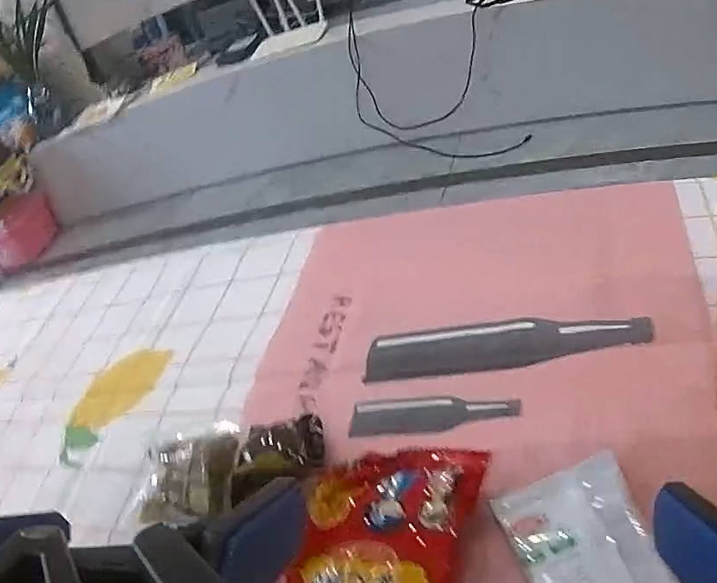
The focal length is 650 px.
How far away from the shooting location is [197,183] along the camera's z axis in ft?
6.09

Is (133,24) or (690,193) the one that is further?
(133,24)

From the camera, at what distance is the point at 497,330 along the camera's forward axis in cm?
38.8

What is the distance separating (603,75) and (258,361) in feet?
4.01

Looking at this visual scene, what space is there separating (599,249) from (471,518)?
213 mm

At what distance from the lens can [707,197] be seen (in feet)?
1.38

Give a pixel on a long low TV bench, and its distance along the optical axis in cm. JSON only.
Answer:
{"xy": [493, 44], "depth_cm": 139.0}

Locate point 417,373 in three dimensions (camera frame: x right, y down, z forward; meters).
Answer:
(0.035, 0.048, 0.387)

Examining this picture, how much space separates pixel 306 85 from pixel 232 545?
158.0cm

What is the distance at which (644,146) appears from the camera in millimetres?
1277

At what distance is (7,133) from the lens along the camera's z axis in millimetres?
1974

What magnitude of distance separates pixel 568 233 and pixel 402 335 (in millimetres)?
138

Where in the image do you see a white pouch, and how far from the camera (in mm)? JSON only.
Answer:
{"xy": [589, 555], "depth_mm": 250}

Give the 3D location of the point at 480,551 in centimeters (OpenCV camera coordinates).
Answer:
(5.3, 11.9, 28.0)

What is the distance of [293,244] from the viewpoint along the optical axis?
561 mm

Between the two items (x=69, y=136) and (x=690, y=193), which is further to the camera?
(x=69, y=136)

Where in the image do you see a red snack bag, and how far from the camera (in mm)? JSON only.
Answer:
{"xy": [379, 559], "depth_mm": 269}

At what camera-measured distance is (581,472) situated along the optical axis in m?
0.29

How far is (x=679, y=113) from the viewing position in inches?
52.58

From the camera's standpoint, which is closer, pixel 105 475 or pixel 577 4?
pixel 105 475
